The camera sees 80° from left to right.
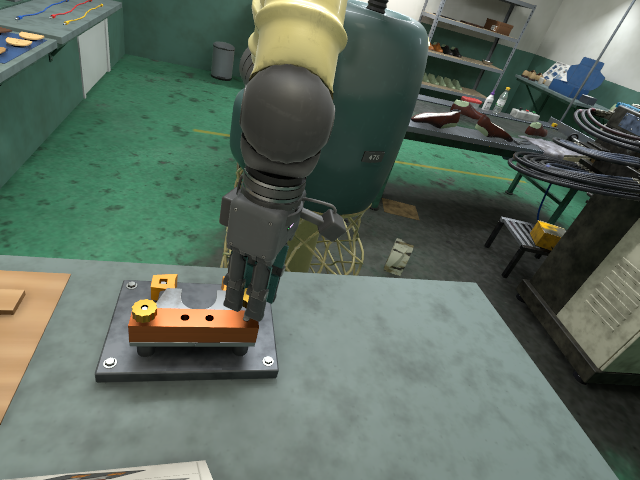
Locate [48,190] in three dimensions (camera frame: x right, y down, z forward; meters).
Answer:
(-1.499, -0.273, 2.121)

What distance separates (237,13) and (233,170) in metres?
2.685

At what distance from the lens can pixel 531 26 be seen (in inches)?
203.50

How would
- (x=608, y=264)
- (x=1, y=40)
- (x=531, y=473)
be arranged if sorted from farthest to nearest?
1. (x=608, y=264)
2. (x=1, y=40)
3. (x=531, y=473)

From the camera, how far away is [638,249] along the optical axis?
1.737 meters

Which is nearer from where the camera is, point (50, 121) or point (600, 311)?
point (600, 311)

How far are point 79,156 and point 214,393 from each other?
253.2 cm

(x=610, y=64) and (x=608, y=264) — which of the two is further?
(x=610, y=64)

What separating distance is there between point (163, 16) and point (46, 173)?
2.995 m

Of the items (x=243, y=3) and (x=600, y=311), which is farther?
(x=243, y=3)

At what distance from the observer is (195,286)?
62.3cm

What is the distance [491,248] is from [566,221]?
1.332m

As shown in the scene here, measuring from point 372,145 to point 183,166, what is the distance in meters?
2.123

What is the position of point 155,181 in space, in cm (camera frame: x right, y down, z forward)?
(-105.1, -37.4, 245.4)

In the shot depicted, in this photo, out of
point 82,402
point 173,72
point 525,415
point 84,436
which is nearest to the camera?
point 84,436

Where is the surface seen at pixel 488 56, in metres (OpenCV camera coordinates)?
(2.325, -2.532, 5.299)

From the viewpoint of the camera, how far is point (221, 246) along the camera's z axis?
2092 mm

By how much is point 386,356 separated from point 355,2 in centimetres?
80.0

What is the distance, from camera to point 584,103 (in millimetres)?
4191

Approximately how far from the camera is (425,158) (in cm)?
407.3

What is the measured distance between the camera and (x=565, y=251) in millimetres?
2111

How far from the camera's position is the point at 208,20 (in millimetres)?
4439

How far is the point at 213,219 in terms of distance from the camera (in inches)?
89.56
